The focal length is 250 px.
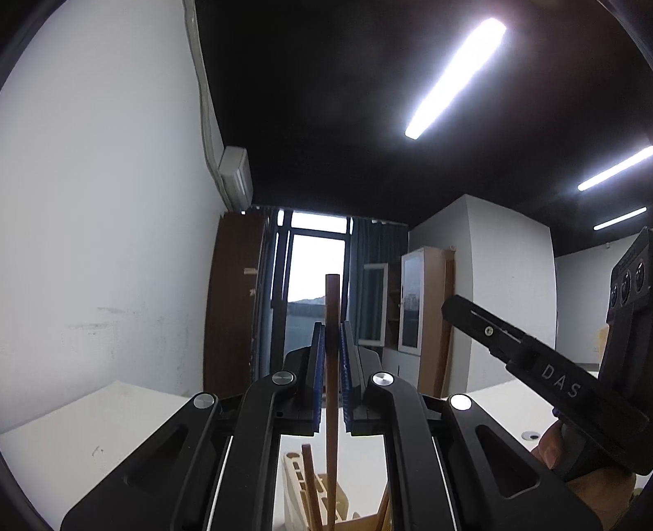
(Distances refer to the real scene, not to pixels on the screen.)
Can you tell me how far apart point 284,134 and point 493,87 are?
71.17 inches

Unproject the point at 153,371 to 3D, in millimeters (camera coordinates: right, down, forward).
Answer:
(-948, 568, 1049)

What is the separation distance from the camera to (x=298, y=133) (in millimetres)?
2047

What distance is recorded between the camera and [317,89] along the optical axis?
1536 mm

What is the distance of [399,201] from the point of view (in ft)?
9.90

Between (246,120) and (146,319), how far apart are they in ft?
5.68

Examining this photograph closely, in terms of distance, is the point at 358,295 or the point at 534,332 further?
the point at 358,295

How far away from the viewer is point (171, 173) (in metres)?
1.12

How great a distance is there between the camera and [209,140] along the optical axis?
1.47 metres

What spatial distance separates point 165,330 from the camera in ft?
4.09

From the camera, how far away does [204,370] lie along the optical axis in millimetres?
1951

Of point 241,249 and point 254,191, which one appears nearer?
point 241,249

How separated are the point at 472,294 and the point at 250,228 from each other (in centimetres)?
215.6

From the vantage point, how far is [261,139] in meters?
2.12

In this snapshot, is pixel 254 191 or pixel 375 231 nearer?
pixel 254 191

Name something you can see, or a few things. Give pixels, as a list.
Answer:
- slotted cream utensil holder (296, 497)

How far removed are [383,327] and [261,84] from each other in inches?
111.40

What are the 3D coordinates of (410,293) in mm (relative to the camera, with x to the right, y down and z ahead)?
(867, 283, 2512)
